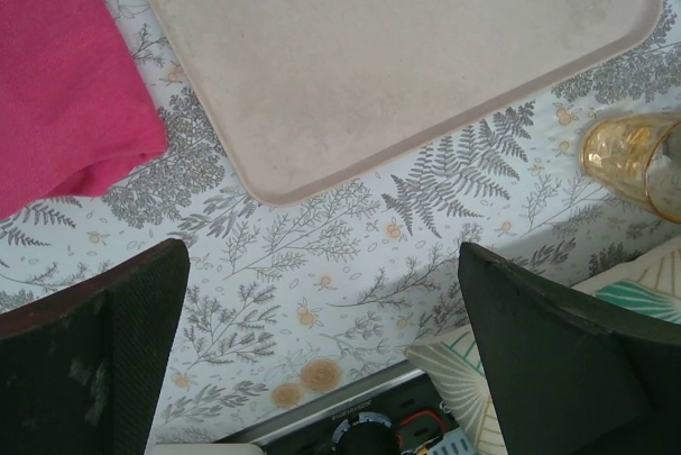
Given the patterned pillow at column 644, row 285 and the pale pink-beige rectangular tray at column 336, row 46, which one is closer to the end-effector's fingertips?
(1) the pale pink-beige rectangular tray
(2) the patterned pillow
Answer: 1
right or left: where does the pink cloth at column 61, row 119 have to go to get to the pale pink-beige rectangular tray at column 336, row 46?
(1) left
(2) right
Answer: 2
